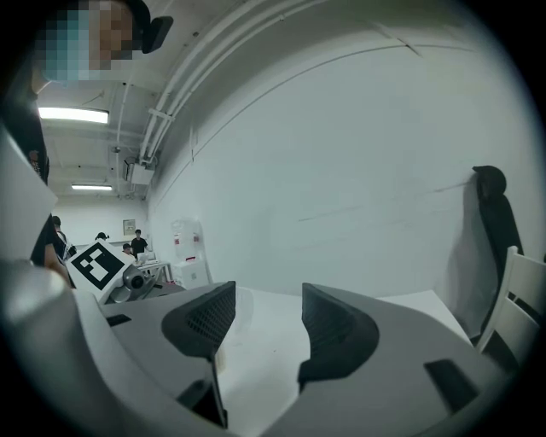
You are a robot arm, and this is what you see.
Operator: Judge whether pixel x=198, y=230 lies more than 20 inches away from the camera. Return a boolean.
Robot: True
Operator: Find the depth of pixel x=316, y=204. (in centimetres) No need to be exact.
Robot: Pixel x=316, y=204 appears at a camera distance of 66 centimetres.
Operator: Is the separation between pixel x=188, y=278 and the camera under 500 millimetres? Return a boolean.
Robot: False
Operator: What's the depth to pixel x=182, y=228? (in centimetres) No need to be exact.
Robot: Pixel x=182, y=228 sits 115 centimetres from the camera.
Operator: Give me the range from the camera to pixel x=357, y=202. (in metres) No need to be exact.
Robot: The camera sees pixel x=357, y=202 at a depth of 0.55 metres.
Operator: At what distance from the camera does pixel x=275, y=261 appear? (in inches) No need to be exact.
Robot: The camera sees pixel x=275, y=261 at a depth of 31 inches.
